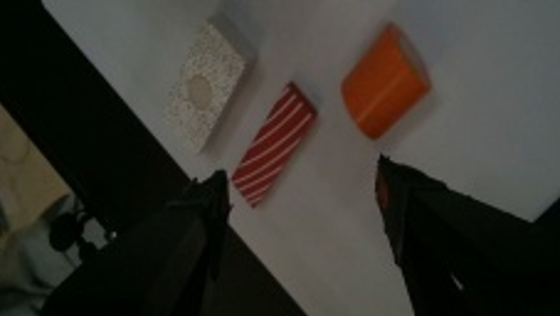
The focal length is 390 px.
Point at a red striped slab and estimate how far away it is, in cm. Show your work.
Position in the image: (292, 114)
Opposite edges: (257, 135), (290, 156)
Size in pixels = sqrt((290 - 257)^2 + (156 - 135)^2) = 39 px
True size: about 2.7 cm
Depth = focal length * true size / size in pixels = 390 * 2.7 / 39 = 27.0 cm
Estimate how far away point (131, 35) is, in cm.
31.9
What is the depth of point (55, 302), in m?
0.073
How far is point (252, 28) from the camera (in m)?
0.279
